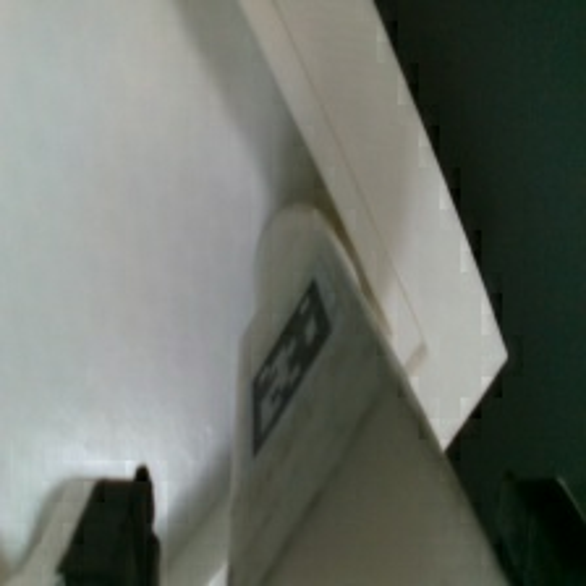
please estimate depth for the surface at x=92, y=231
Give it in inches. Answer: 5.4 inches
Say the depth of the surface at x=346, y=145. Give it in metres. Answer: 0.115 metres
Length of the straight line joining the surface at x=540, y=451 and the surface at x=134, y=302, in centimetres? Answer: 16.7 centimetres
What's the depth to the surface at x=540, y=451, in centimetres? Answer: 17.6 centimetres
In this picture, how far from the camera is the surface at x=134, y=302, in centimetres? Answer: 14.2 centimetres
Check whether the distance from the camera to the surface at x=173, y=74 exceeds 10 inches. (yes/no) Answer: No
